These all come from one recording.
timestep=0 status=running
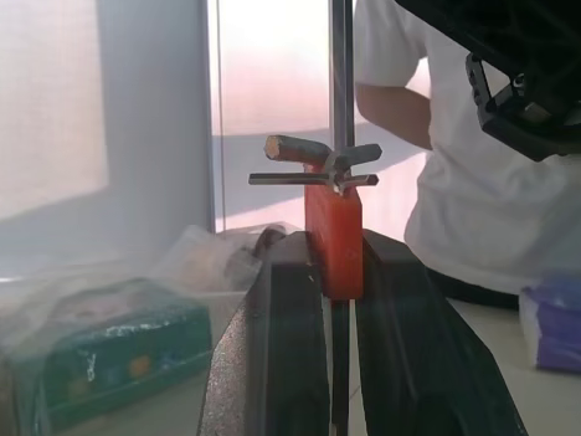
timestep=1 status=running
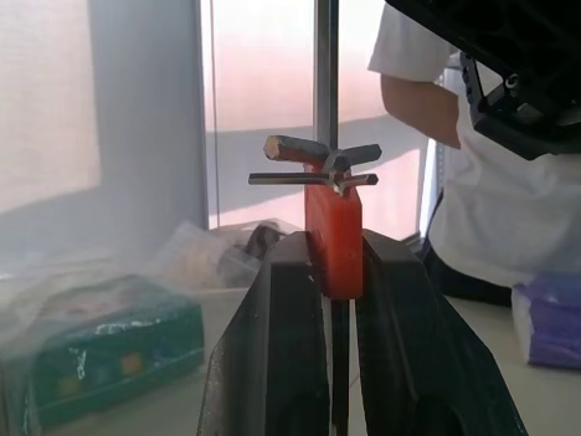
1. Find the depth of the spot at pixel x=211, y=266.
Maybe 26 in.
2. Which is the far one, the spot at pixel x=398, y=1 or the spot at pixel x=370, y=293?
I think the spot at pixel x=398, y=1.
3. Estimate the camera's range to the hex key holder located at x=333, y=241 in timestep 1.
About 3 in from the camera.
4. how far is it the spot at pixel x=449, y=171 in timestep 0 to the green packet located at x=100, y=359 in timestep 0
Straight line: 20 in.
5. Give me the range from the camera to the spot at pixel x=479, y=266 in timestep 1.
It's roughly 27 in from the lens.
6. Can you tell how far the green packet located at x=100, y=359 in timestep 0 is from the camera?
The green packet located at x=100, y=359 in timestep 0 sits about 16 in away.
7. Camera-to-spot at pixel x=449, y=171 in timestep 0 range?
About 27 in.
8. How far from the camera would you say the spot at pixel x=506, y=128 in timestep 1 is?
The depth is 6 in.
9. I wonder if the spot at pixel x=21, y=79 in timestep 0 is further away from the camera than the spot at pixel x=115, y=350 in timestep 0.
Yes
